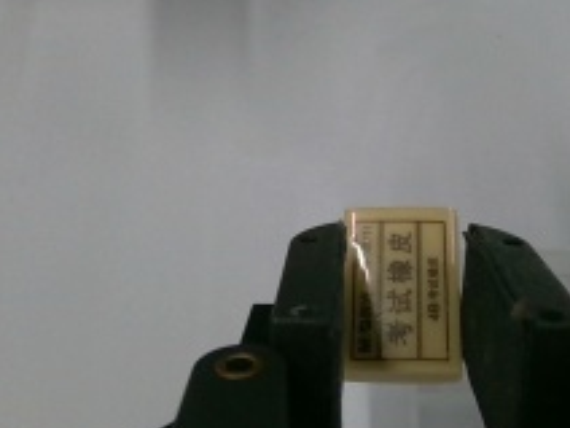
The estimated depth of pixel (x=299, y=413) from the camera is 2.8 in.
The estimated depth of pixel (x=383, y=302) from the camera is 3.4 in.
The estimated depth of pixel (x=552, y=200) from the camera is 7.7 in.
